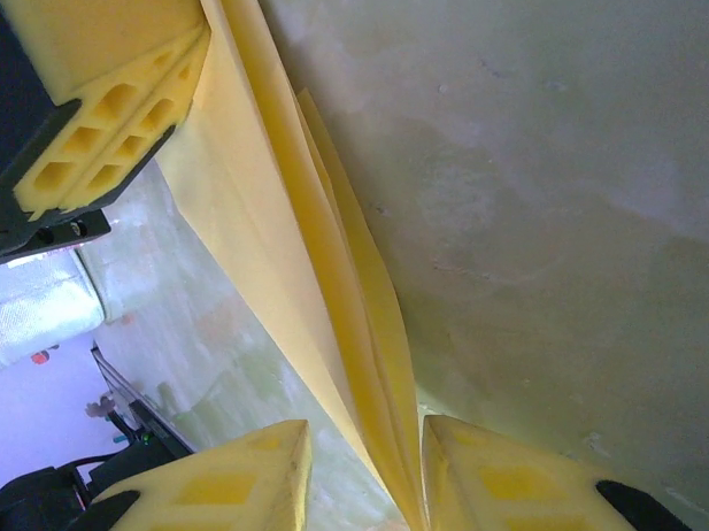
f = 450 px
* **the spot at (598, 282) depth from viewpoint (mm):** 61
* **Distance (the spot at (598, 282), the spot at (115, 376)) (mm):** 622
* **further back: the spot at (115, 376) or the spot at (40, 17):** spot at (115, 376)
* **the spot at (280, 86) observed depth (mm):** 88
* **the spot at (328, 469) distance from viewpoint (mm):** 161
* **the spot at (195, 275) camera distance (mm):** 184
